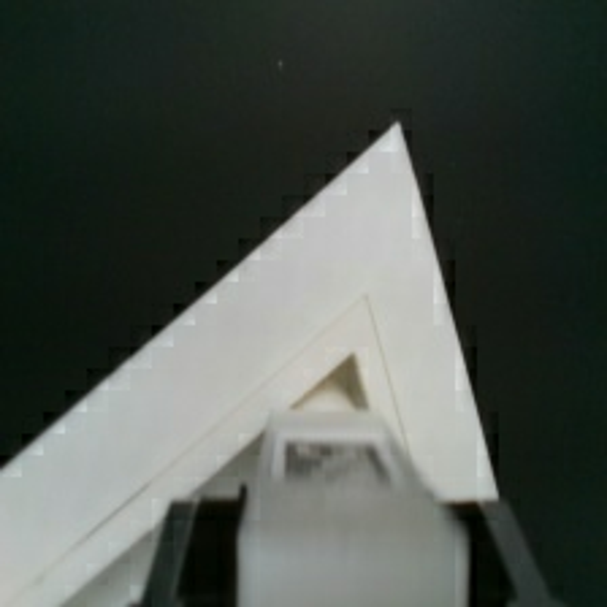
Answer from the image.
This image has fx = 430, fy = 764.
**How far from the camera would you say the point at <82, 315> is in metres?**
Somewhere near 0.146 m.

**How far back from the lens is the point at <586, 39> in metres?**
The camera is 0.147 m from the point at <586, 39>.

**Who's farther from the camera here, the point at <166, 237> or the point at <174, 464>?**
I think the point at <166, 237>.

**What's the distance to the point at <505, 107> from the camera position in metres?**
Maybe 0.147 m.

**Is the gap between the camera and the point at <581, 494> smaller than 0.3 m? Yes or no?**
Yes

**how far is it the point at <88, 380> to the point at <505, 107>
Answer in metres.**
They're about 0.152 m apart.

